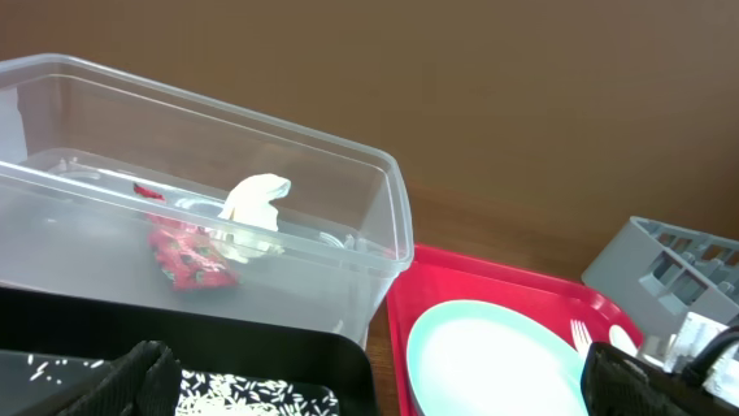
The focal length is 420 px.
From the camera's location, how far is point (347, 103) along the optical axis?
23.06 inches

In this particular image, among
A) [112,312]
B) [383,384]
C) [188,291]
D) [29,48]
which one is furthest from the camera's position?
[29,48]

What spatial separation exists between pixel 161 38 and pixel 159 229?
1.281 ft

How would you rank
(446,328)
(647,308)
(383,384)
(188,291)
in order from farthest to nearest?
(647,308) > (446,328) > (383,384) > (188,291)

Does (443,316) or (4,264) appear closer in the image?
(4,264)

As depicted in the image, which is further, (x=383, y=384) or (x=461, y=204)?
(x=461, y=204)

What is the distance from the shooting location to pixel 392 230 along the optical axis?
1.022 ft

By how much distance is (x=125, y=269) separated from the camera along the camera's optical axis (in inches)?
10.25

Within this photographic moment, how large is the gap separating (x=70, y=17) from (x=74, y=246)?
0.405 metres

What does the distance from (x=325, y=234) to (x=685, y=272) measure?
1.252 feet

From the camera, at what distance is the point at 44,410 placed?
0.064 metres

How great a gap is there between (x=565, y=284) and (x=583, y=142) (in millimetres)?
259

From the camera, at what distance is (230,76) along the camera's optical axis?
0.558 m

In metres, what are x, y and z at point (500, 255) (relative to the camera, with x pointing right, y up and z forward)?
(0.169, -0.061, 0.536)

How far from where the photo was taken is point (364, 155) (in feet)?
1.325

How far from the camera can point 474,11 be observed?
21.16 inches

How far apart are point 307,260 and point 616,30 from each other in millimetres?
552

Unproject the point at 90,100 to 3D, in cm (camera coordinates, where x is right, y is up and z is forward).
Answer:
(-24.6, 9.5, 37.8)

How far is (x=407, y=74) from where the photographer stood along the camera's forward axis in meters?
0.572

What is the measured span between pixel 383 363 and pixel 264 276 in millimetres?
124

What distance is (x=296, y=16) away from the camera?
0.528 metres

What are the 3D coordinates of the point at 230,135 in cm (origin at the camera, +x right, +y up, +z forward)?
(-12.9, 6.7, 39.8)

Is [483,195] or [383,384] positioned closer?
[383,384]
